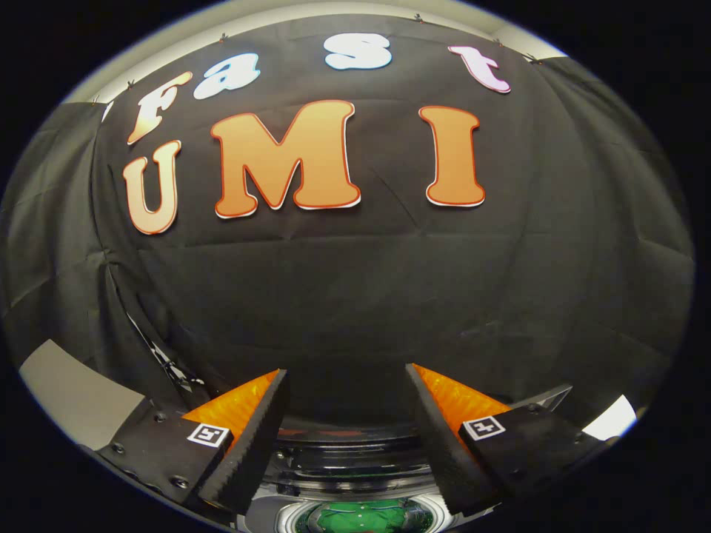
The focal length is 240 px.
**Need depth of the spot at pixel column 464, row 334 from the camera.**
675 millimeters

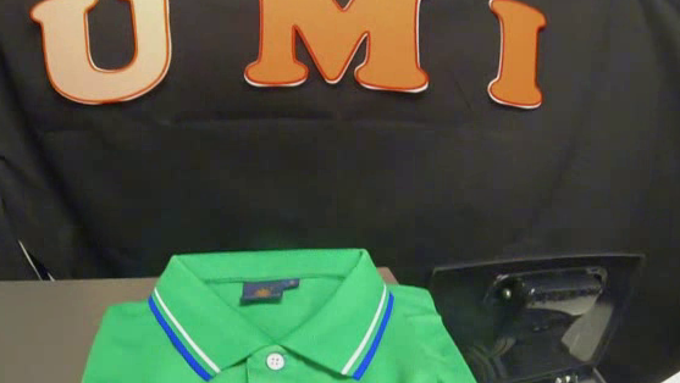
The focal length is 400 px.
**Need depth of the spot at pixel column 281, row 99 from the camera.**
817 millimeters

